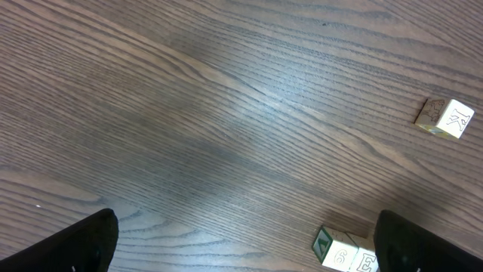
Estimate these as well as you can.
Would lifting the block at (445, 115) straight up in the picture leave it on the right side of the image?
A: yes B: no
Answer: A
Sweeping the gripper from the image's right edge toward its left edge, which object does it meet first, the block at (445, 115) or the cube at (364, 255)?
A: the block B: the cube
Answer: A
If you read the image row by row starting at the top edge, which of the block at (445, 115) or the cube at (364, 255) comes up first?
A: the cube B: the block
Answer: B
